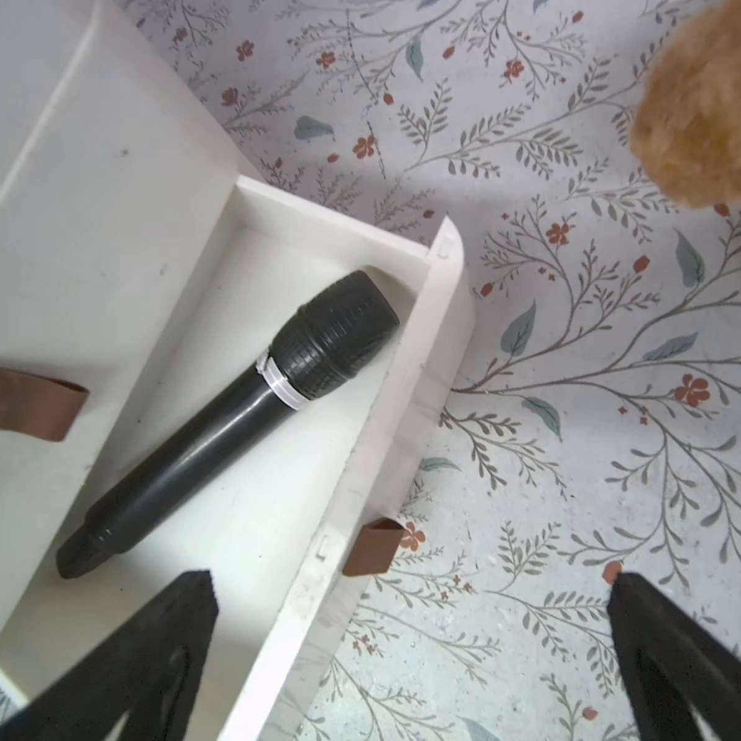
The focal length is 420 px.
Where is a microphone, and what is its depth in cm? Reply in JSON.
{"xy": [336, 333], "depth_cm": 20.9}
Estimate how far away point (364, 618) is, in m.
0.23
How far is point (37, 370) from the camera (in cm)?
15.8
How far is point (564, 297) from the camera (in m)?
0.24
